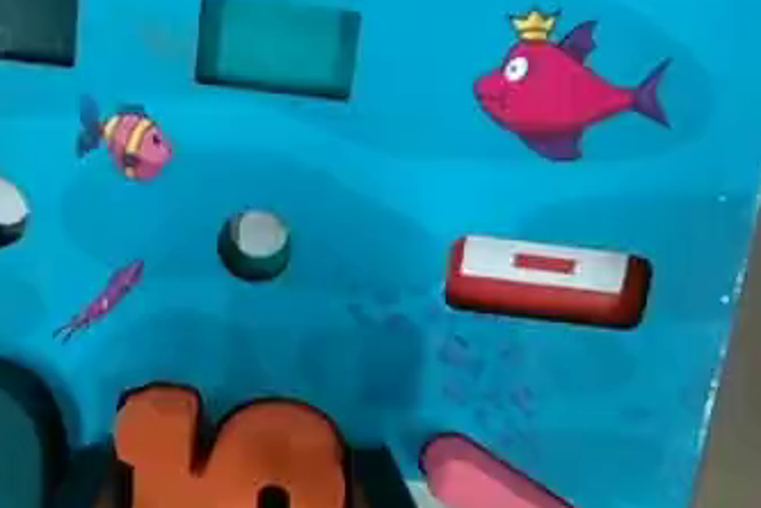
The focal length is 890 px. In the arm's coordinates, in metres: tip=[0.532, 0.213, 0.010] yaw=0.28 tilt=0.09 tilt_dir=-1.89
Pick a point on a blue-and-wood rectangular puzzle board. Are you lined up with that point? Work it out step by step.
Blue-and-wood rectangular puzzle board: pixel (156, 69)
Where the gripper would land: (244, 481)
Error right in the image ≈ -0.013 m
Error up in the image ≈ 0.072 m
Image right, in the arm's axes = (cos(yaw), sin(yaw)) = (cos(0.28), sin(0.28)) = (0.961, 0.276)
Image up, in the arm's axes = (-sin(yaw), cos(yaw)) = (-0.276, 0.961)
Move = error right × image right + error up × image up = -0.013 × (0.961, 0.276) + 0.072 × (-0.276, 0.961) = (-0.032, 0.066) m
Target = tip + move = (0.532, 0.213) + (-0.032, 0.066) = (0.500, 0.279) m
Length of the move = √((-0.032)² + 0.066²) = 0.073 m
Lined up (within 0.02 m)? 0.073 ≥ 0.02, so no
